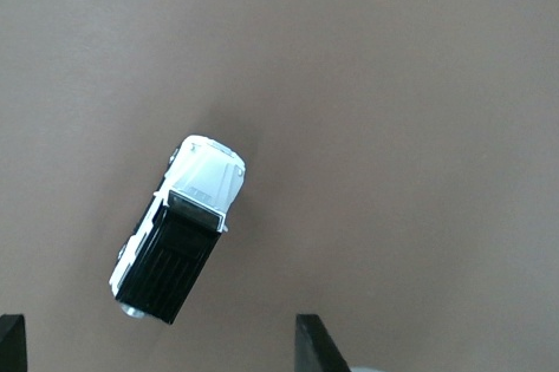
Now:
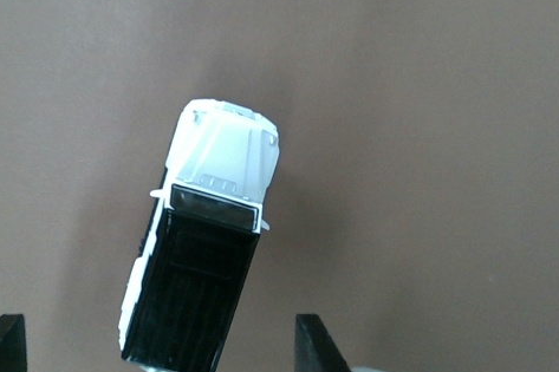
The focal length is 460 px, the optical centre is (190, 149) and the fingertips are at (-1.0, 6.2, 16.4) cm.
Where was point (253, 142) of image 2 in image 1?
[227, 172]
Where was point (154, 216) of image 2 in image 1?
[150, 208]
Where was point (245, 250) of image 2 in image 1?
[210, 242]
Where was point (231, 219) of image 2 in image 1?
[204, 219]
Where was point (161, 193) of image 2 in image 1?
[159, 193]
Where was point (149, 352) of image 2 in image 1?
[135, 297]
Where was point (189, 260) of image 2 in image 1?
[173, 241]
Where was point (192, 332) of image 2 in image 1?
[165, 289]
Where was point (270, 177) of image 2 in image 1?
[234, 196]
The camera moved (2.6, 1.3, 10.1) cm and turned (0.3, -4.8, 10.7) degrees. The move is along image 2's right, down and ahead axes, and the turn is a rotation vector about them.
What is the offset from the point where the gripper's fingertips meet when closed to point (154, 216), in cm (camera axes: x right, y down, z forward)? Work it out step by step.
Match in image 1: (150, 208)
Lens distortion: small
Without the rotation = (150, 208) rotated by (-0.3, 4.8, -10.7) degrees = (200, 213)
Disparity in x = 200 - 154 = 46 px
Pixels from centre = 200 - 190 = 10 px
Depth = (focal length * move right - pixels from centre * move ahead) / disparity = (460 * 2.6 - 10 * 10.1) / 46 = (1196 - 101) / 46 = 1095 / 46 = 23.8 cm
Right of the camera = (x - centre x) * depth / focal length = (154 - 190) * 23.8 / 460 = -1.9 cm
Down from the camera = (y - centre y) * depth / focal length = (216 - 149) * 23.8 / 460 = 3.5 cm
Offset = (right, down, depth) - fingertips = (-1.9, 3.5, 23.8) - (-1.0, 6.2, 16.4) = (-0.9, -2.7, 7.4) cm
Between the fingers? no
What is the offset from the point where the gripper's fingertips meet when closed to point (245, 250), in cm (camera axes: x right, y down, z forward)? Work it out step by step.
Match in image 1: (210, 242)
Lens distortion: small
Without the rotation = (210, 242) rotated by (-0.3, 4.8, -10.7) degrees = (266, 236)
Disparity in x = 266 - 245 = 21 px
Pixels from centre = 266 - 190 = 76 px
Depth = (focal length * move right - pixels from centre * move ahead) / disparity = (460 * 2.6 - 76 * 10.1) / 21 = (1196 - 767.6) / 21 = 428.4 / 21 = 20.4 cm
Right of the camera = (x - centre x) * depth / focal length = (245 - 190) * 20.4 / 460 = 2.4 cm
Down from the camera = (y - centre y) * depth / focal length = (250 - 149) * 20.4 / 460 = 4.5 cm
Offset = (right, down, depth) - fingertips = (2.4, 4.5, 20.4) - (-1.0, 6.2, 16.4) = (3.4, -1.7, 4.0) cm
Between the fingers? no
